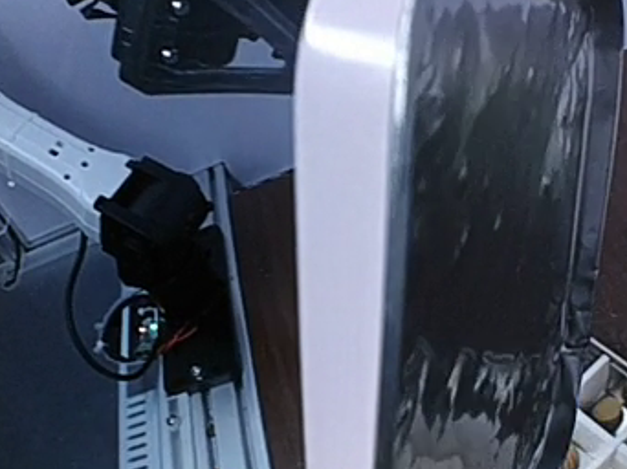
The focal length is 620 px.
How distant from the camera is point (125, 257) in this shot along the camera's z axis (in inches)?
18.93

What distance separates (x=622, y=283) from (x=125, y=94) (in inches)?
21.69

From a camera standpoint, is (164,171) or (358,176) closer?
(358,176)

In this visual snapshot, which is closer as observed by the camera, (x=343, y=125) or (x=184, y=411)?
(x=343, y=125)

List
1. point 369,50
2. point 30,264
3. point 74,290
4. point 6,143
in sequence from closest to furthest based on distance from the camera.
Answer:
point 369,50 → point 6,143 → point 74,290 → point 30,264

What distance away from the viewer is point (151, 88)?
0.811 feet

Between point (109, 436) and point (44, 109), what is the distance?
38.5 centimetres

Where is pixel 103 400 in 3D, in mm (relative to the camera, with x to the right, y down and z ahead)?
(-190, 150, 529)

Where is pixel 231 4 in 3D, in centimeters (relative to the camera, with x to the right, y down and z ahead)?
(-3.1, -8.6, 22.1)

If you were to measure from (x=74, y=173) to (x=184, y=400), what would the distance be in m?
0.207

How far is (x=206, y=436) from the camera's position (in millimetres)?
475

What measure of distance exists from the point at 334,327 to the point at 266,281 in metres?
0.529

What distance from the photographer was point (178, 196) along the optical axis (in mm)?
492

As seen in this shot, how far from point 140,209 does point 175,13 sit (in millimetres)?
264

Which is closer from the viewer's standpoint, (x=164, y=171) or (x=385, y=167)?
(x=385, y=167)

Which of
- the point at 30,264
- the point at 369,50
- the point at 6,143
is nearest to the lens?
the point at 369,50

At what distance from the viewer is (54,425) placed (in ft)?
1.721

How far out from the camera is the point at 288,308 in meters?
0.548

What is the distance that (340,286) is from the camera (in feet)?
0.183

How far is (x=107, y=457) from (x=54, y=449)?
0.202ft

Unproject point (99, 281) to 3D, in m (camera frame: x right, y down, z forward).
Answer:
(-0.234, 0.052, 0.656)

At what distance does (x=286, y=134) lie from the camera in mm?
736

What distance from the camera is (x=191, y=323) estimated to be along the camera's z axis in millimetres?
551
